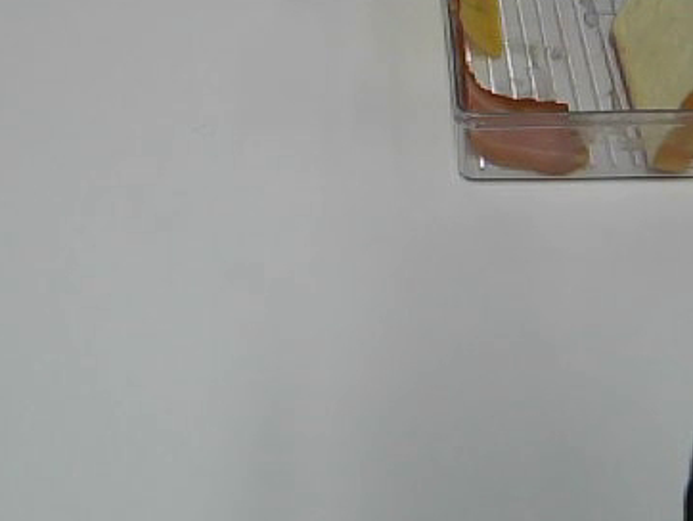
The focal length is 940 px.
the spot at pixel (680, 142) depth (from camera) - 45.2 centimeters.
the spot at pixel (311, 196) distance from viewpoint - 46.8 centimeters.
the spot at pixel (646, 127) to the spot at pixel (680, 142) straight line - 2.1 centimeters.
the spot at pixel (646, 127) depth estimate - 44.4 centimeters.
